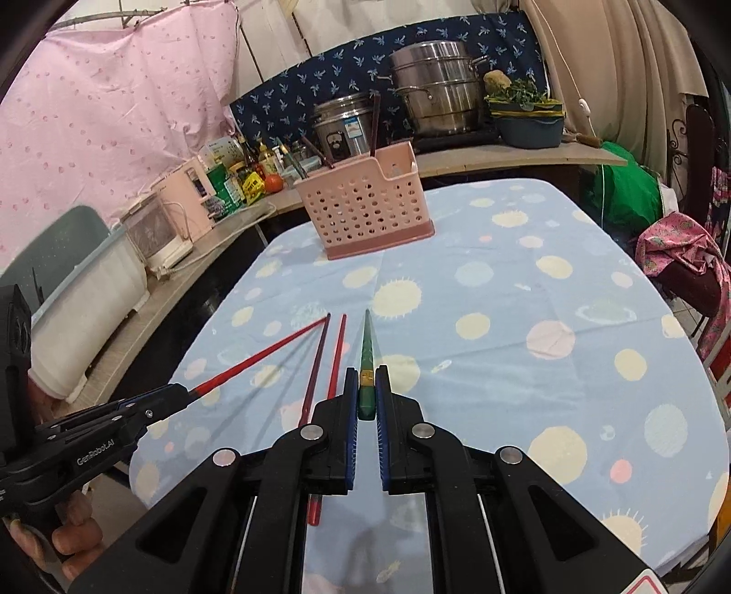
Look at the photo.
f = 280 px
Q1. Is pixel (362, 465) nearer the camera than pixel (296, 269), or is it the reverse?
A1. Pixel (362, 465).

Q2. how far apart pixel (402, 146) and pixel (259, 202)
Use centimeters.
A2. It comes to 76.0 centimetres.

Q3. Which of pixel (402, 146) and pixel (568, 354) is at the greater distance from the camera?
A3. Pixel (402, 146) is more distant.

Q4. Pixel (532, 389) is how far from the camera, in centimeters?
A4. About 19.2 centimetres from the camera.

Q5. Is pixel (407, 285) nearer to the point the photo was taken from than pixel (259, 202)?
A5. Yes.

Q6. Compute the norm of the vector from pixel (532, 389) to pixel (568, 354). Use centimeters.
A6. ~5.0 centimetres

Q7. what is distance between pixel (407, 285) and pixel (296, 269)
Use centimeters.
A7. It's about 23.8 centimetres.

